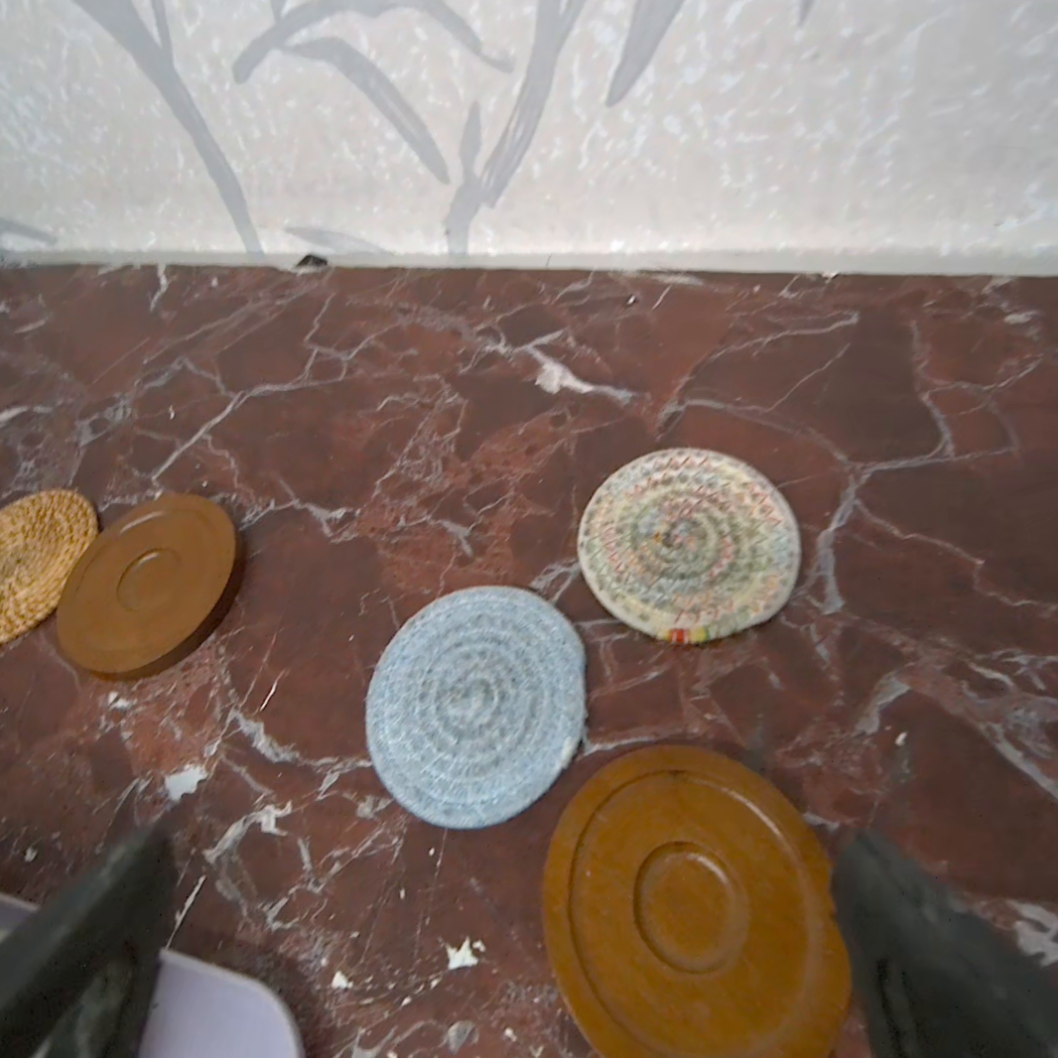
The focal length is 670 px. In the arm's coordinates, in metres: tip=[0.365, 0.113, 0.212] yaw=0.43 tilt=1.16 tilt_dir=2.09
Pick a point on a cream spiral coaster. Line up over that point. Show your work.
Cream spiral coaster: pixel (688, 526)
Where the gripper would land: (602, 979)
Error right in the picture ~ 0.064 m
Error up in the picture ~ 0.175 m
Picture right, in the arm's axes = (cos(yaw), sin(yaw)) = (cos(0.43), sin(0.43)) = (0.909, 0.417)
Picture up, in the arm's axes = (-sin(yaw), cos(yaw)) = (-0.417, 0.909)
Move = error right * picture right + error up * picture up = 0.064 * (0.909, 0.417) + 0.175 * (-0.417, 0.909) = (-0.015, 0.186) m
New position = tip + move = (0.365, 0.113) + (-0.015, 0.186) = (0.350, 0.299) m
Distance to move = sqrt((-0.015)**2 + 0.186**2) = 0.187 m
Already lined up (within 0.02 m)? 0.187 >= 0.02, so no
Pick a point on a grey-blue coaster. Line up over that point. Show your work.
Grey-blue coaster: pixel (475, 691)
Where the gripper would land: (602, 979)
Error right in the picture ~ -0.047 m
Error up in the picture ~ 0.105 m
Picture right, in the arm's axes = (cos(yaw), sin(yaw)) = (cos(0.43), sin(0.43)) = (0.909, 0.417)
Picture up, in the arm's axes = (-sin(yaw), cos(yaw)) = (-0.417, 0.909)
Move = error right * picture right + error up * picture up = -0.047 * (0.909, 0.417) + 0.105 * (-0.417, 0.909) = (-0.087, 0.076) m
New position = tip + move = (0.365, 0.113) + (-0.087, 0.076) = (0.278, 0.189) m
Distance to move = sqrt((-0.087)**2 + 0.076**2) = 0.116 m
Already lined up (within 0.02 m)? 0.116 >= 0.02, so no
